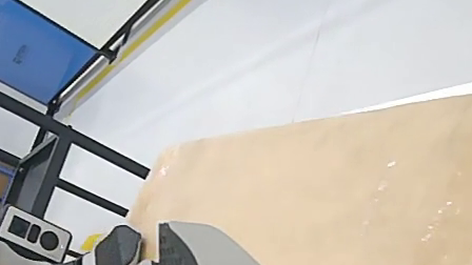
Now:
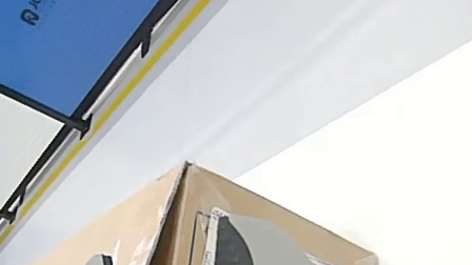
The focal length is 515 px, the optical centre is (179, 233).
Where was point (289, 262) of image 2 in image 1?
moved
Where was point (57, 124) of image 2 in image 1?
out of view
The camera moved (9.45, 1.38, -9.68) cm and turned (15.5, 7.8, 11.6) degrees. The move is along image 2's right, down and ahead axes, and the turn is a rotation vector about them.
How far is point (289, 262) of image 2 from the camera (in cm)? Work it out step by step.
Same point in image 1: it moved, so can't triangulate
Depth by eye ≈ 10.2 cm
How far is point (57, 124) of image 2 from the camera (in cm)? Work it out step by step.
Same point in image 1: out of view, so can't triangulate
Depth by eye ≈ 311.0 cm
